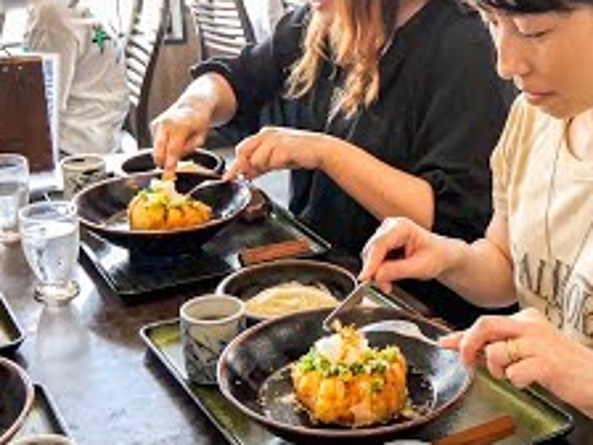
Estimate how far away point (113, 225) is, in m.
1.735
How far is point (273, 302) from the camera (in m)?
1.418
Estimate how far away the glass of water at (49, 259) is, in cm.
143.1
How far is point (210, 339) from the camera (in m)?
1.181
